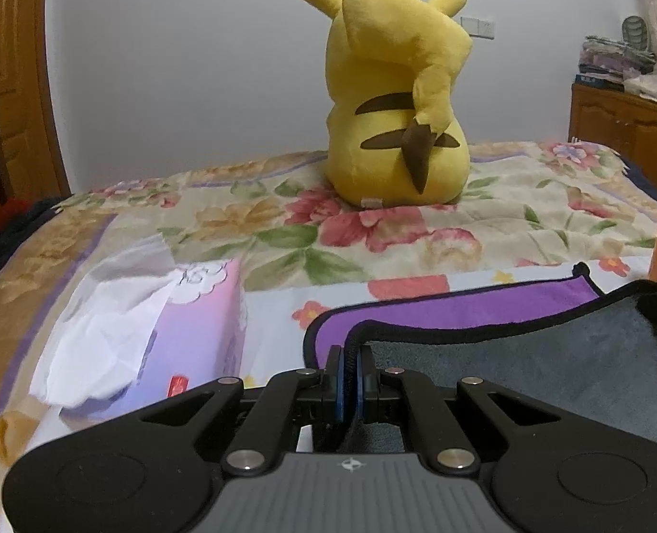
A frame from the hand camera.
<question>Along the viewing direction, how far away is the tissue box seen at x=159, y=324 (millimeters)? Tell me briefly.</question>
<answer>193 millimeters.</answer>
<question>what is distance of the spot at x=137, y=353 to the camera
Report lengths in millimeters. Tell me briefly.</question>
<answer>The camera is 171 millimeters from the spot at x=137, y=353.</answer>
<question>What depth would a depth sensor at the camera report for the yellow plush toy seen at x=393, y=99 (millimeters)? Tell me briefly.</question>
<answer>Approximately 467 millimeters.</answer>
<question>Between the spot at x=575, y=290 and the spot at x=487, y=111, which is at greater depth? Tell me briefly.</question>
<answer>The spot at x=487, y=111 is the more distant one.</answer>
<question>What's the straight distance from the yellow plush toy seen at x=393, y=99 over to the tissue box seen at x=159, y=324 (millimeters)? Tell me briefly.</question>
<answer>They're about 433 millimeters apart.</answer>
<question>I want to know how far the spot at x=525, y=91 is from the spot at x=575, y=290. Report lengths in millimeters. Tell me briefly.</question>
<answer>Around 1557 millimeters, point to point.</answer>
